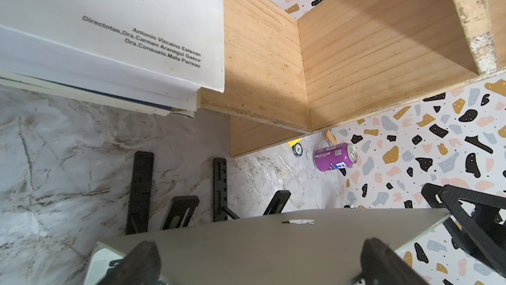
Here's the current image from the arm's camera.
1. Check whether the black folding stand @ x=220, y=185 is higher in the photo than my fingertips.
yes
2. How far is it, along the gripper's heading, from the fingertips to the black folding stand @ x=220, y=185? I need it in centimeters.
about 29.4 centimeters
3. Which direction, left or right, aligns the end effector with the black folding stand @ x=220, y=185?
left
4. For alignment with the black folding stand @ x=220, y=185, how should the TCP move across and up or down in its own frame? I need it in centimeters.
8.2 centimeters to the left / 22.6 centimeters down
